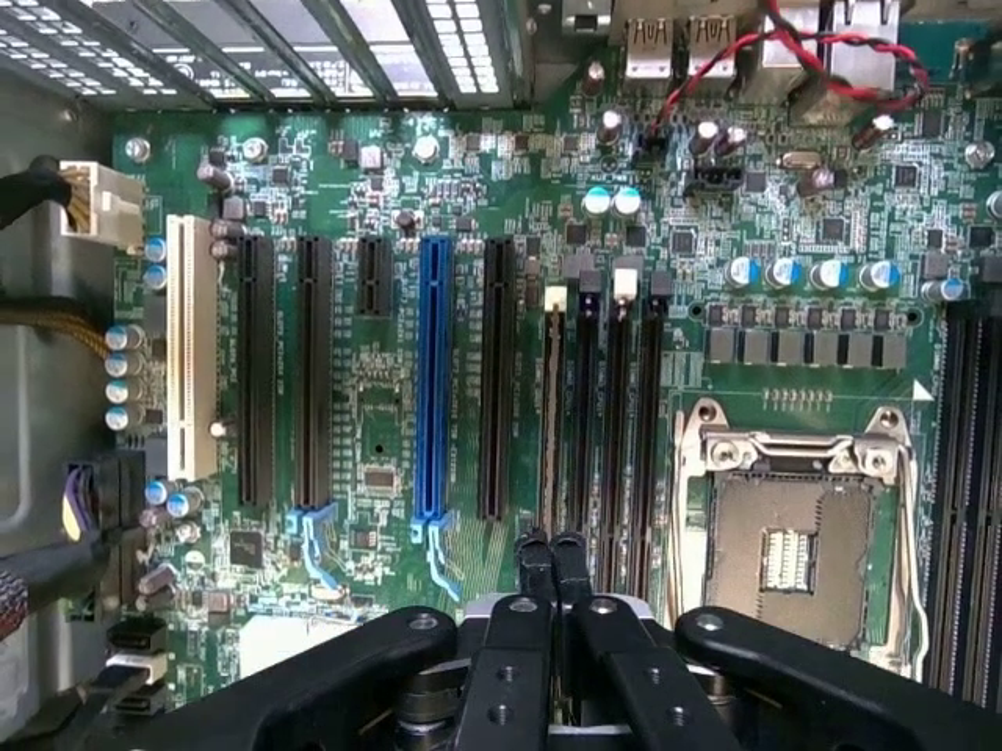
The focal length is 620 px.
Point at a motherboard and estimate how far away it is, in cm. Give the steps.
Position in the image: (415, 337)
Edges: (111, 381), (944, 349)
Span in the image = √((944 − 111)² + (381 − 349)²) = 834 px
Physical span ≈ 26.8 cm
Depth = focal length × physical span / span in the image = 620 × 26.8 / 834 = 19.9 cm
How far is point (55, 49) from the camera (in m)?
0.164
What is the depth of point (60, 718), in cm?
21.3
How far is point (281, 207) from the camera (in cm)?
20.6
